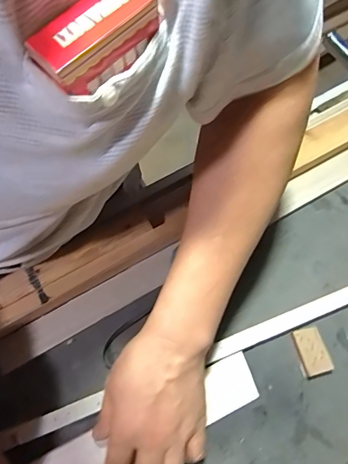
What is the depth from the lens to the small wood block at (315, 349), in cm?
43.6
